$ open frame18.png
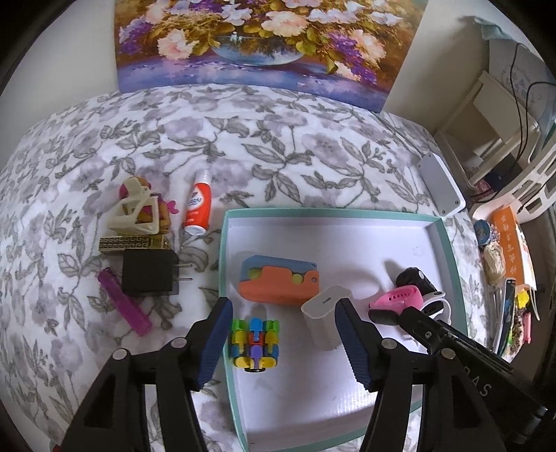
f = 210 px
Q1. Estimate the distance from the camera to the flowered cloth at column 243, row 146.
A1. 260 millimetres.

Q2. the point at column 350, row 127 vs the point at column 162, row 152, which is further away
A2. The point at column 350, row 127.

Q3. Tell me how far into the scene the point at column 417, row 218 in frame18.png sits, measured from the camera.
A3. 242 millimetres.

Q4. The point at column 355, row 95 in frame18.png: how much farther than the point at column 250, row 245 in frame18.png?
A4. 132 millimetres.

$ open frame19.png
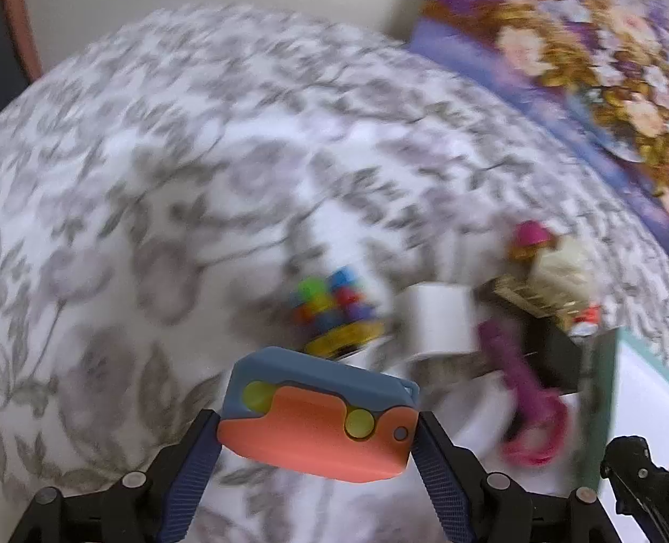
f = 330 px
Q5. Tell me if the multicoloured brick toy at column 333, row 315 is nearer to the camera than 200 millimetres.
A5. Yes.

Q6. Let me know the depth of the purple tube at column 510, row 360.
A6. 189 millimetres.

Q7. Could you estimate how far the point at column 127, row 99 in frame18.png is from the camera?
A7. 274 millimetres.

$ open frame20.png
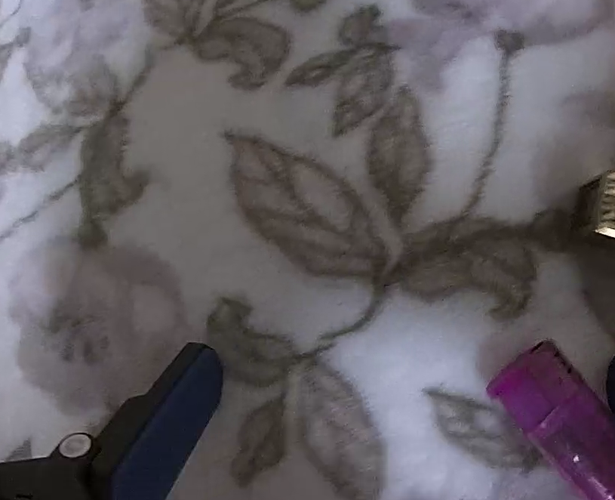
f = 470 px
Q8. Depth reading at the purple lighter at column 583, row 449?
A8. 89 millimetres.

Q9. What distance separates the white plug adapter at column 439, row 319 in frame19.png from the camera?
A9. 181 millimetres.

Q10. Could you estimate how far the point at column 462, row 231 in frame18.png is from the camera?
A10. 296 millimetres.

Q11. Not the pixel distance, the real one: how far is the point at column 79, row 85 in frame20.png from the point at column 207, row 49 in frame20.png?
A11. 52 millimetres.

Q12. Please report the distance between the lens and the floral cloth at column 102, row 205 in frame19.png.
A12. 205 millimetres.

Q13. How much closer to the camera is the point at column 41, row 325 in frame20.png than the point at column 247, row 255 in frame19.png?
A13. 70 millimetres.

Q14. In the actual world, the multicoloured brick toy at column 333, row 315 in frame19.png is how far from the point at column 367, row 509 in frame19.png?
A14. 112 millimetres.

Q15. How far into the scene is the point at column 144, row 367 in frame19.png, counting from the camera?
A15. 161 millimetres.

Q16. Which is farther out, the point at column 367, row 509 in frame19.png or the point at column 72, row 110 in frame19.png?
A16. The point at column 72, row 110 in frame19.png.

